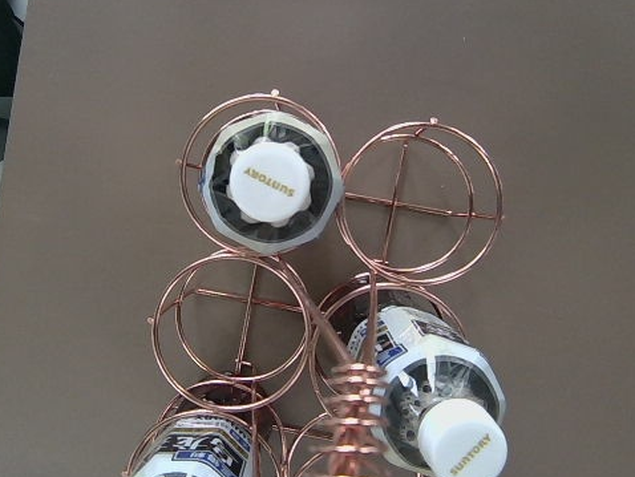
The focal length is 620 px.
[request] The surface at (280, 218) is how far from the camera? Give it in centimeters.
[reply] 22.9 cm, roughly.
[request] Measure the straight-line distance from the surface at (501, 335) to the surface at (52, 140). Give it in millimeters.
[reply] 346 mm
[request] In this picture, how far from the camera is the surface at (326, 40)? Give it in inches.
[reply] Somewhere near 16.9 in.
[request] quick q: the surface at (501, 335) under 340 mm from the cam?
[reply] no
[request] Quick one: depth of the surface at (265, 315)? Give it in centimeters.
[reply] It's 43.9 cm away.
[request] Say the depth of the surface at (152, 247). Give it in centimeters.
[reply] The surface at (152, 247) sits about 43.4 cm away.
